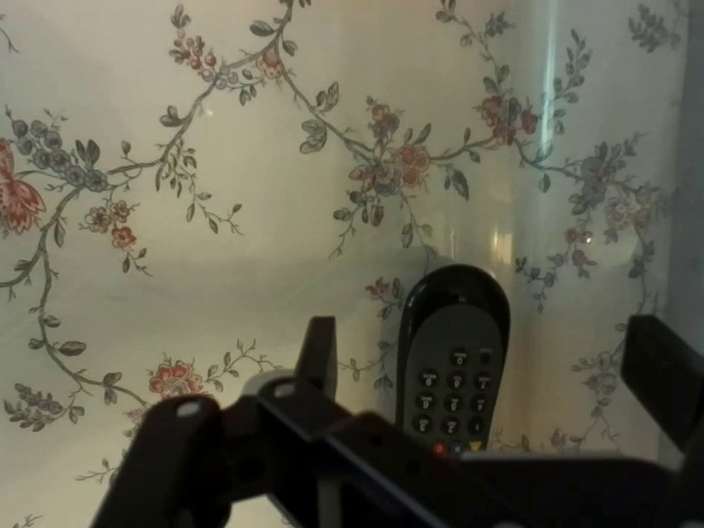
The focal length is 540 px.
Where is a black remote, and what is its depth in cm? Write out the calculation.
Pixel: (456, 312)
Endpoints: (398, 353), (503, 366)
Size in pixels = √((503 - 398)² + (366 - 353)²) = 106 px
True size ≈ 4.6 cm
Depth = focal length · true size / size in pixels = 540 · 4.6 / 106 = 23.4 cm
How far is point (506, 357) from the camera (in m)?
0.247
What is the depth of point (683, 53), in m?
0.265
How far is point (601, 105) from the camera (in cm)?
26.0
